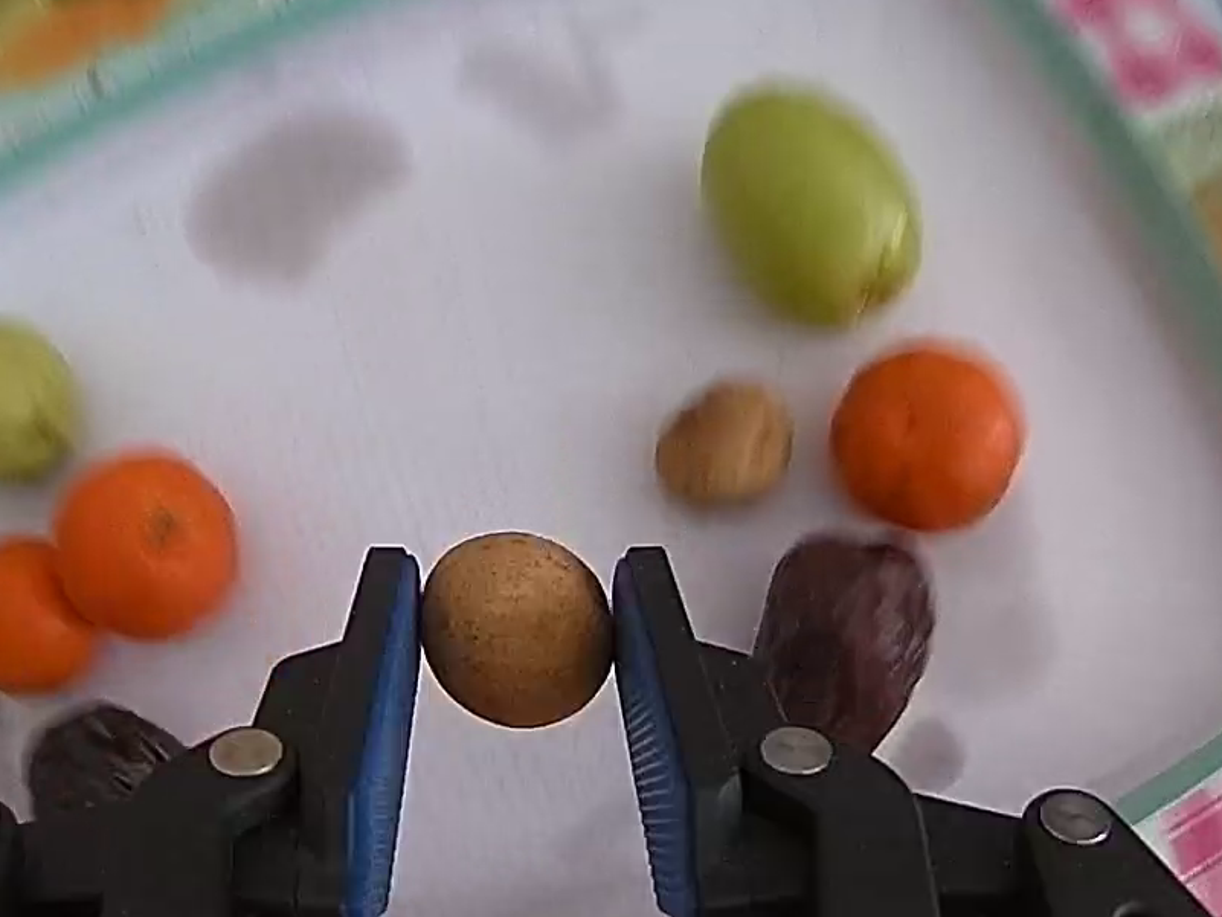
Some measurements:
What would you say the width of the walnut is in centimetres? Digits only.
2.5
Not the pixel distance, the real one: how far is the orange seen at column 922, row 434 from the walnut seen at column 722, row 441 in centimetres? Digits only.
3.6
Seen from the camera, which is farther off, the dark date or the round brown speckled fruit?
dark date
